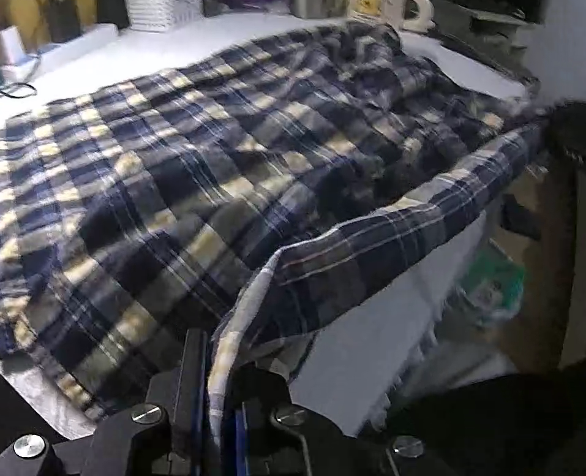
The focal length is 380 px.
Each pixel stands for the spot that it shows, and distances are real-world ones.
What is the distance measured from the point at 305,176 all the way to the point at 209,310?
0.295ft

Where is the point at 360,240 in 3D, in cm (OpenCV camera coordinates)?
(2.7, 0.1, 14.9)

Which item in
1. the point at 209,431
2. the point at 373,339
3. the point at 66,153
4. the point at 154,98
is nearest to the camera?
the point at 209,431

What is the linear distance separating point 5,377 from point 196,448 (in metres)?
0.135

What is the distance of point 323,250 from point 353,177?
9.1cm

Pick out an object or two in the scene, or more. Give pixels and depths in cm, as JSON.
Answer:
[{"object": "white-covered table", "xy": [109, 43], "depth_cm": 47.7}]

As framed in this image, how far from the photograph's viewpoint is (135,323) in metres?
0.142

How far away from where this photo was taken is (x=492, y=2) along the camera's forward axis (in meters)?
1.234

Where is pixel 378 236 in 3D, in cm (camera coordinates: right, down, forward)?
(3.5, -0.1, 15.2)

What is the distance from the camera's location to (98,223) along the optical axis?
0.537 ft

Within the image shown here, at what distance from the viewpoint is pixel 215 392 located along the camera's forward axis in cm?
8.7

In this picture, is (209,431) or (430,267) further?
(430,267)

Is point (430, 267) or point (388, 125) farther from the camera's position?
point (388, 125)

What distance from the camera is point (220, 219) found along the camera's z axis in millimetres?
166

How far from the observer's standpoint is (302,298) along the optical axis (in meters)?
0.136

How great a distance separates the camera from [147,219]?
0.561 feet

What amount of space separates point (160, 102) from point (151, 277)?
0.712ft

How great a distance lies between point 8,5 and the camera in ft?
1.144
